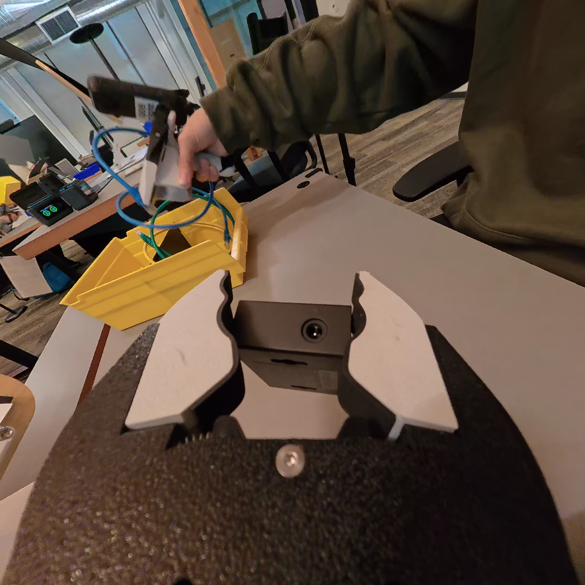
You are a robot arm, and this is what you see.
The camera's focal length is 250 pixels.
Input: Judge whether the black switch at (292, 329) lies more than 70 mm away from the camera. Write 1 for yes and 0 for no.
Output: 1
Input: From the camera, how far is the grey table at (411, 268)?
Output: 31.5 cm.
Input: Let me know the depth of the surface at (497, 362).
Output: 21.2 cm.
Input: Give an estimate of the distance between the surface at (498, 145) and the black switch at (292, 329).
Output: 35.6 cm.
